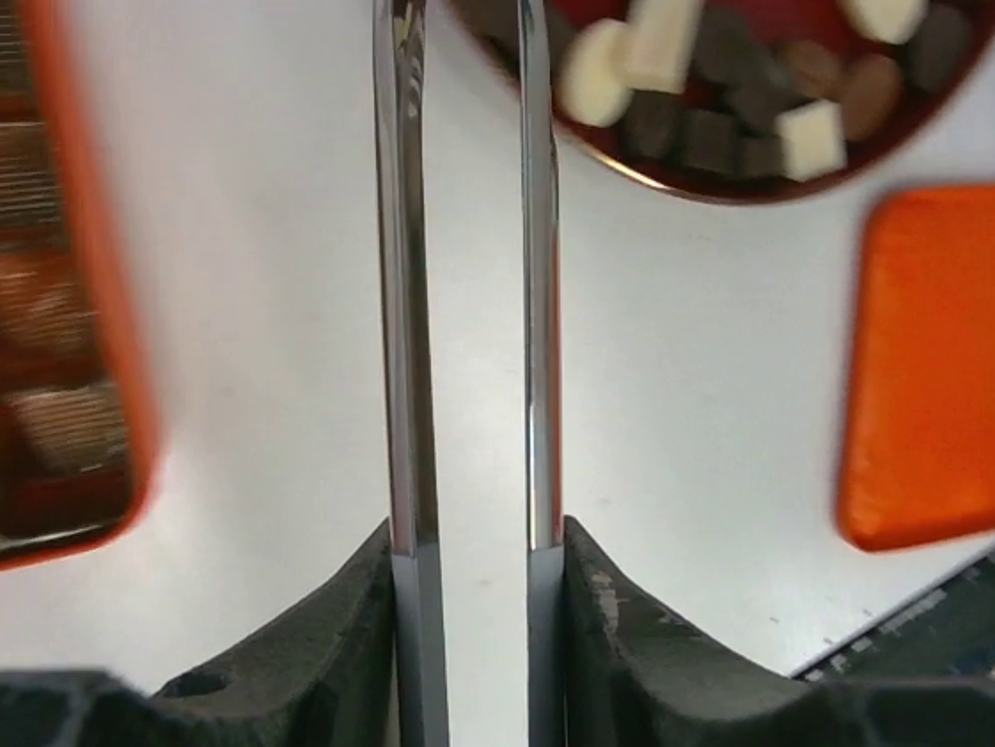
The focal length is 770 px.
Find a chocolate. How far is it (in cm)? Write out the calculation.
Position in the image: (868, 98)
Endpoints: (846, 139), (887, 58)
Apparent span = sqrt((887 - 846)**2 + (139 - 58)**2) = 91 px
Actual span ~ 3.7 cm
Depth = focal length * actual span / apparent span = 770 * 3.7 / 91 = 31.3 cm
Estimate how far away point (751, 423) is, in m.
0.369
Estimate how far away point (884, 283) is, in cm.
37.1
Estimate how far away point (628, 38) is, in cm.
28.4
